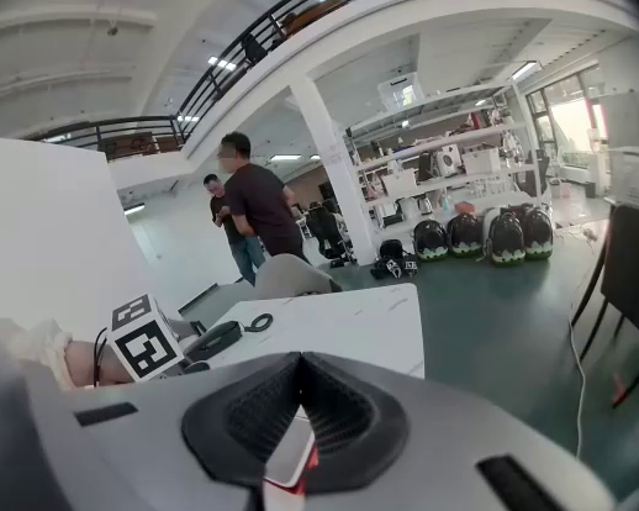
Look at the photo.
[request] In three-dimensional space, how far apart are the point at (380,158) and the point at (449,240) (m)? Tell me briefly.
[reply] Straight line: 1.07 m.
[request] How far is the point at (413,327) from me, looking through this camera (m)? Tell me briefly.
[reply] Looks like 0.34 m.
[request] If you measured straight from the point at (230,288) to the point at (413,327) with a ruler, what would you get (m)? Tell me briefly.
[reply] Just about 4.12 m.
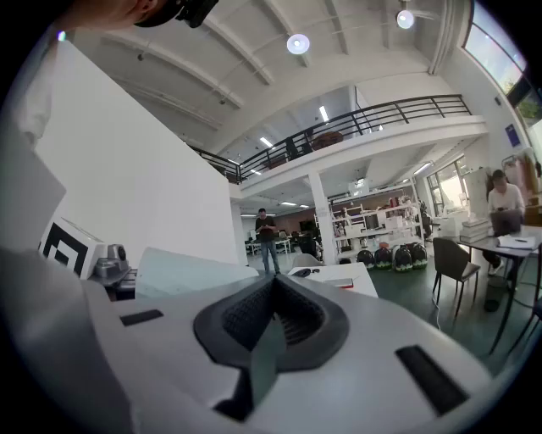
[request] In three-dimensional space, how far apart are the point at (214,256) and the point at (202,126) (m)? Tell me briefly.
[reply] Straight line: 6.40 m.
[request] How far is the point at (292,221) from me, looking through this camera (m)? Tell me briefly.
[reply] Looks like 8.45 m.
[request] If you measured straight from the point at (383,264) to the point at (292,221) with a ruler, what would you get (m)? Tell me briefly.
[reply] Just about 6.62 m.
